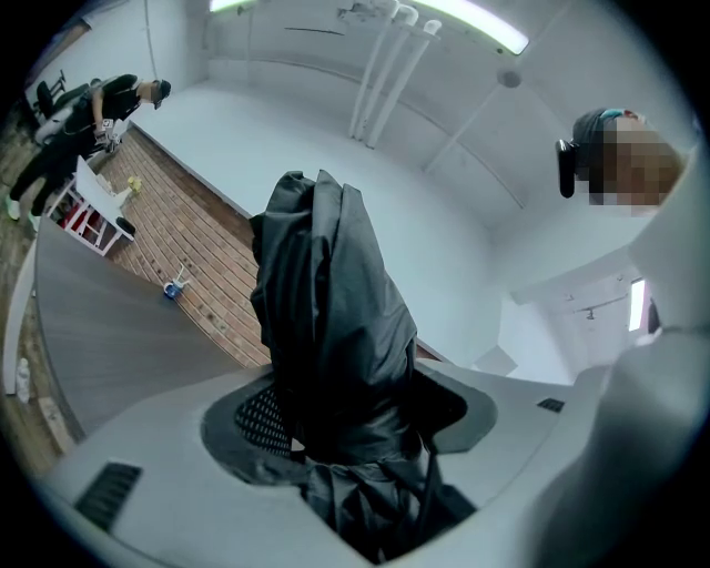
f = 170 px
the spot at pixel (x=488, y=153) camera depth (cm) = 114
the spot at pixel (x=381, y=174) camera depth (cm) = 135
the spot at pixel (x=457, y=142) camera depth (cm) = 122
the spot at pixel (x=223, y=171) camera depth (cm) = 91
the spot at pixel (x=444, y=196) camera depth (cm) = 157
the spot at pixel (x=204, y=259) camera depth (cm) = 84
